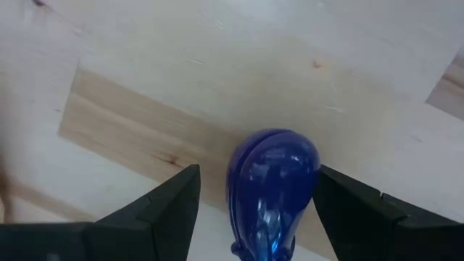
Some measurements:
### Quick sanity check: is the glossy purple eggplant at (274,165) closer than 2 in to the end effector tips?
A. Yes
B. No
A.

